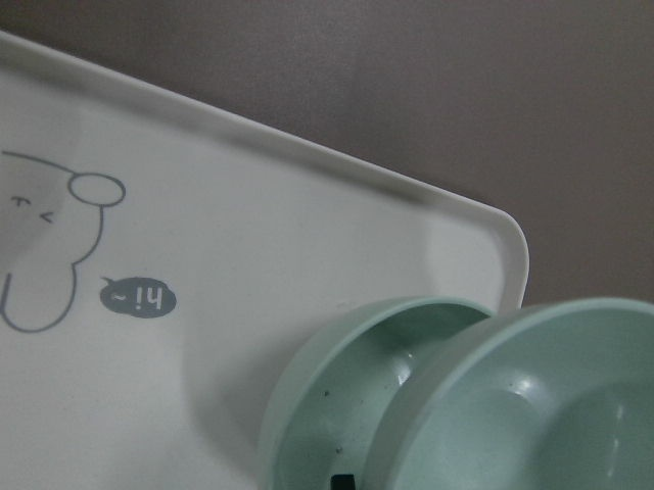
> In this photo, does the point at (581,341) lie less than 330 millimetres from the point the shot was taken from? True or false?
true
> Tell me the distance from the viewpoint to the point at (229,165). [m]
0.200
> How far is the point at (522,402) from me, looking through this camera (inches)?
7.4
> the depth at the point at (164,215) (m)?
0.190
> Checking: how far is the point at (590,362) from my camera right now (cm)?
18.0
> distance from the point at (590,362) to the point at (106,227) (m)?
0.190
